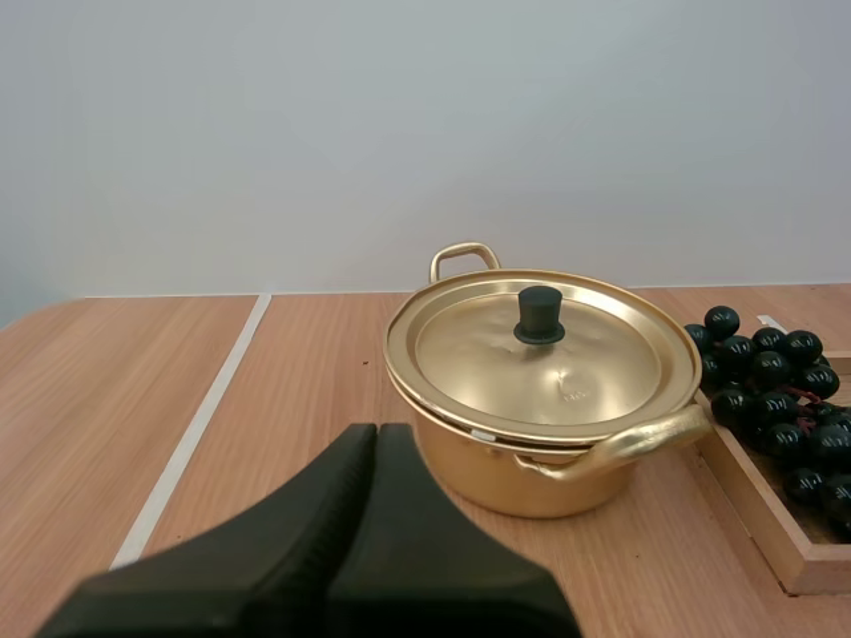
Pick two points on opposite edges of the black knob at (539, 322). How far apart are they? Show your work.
Real size: about 3.2 cm
Edge pixels: (539, 286), (539, 344)
Size in pixels = 344 - 286 = 58 px
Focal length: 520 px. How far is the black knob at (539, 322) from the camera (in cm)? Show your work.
Distance from the camera = focal length * real size / size in pixels = 520 * 3.2 / 58 = 28.7 cm
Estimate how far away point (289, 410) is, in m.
0.35
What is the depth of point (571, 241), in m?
0.47
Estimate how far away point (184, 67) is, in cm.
39.5
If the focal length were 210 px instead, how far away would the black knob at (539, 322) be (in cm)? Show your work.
Distance from the camera = focal length * real size / size in pixels = 210 * 3.2 / 58 = 11.6 cm
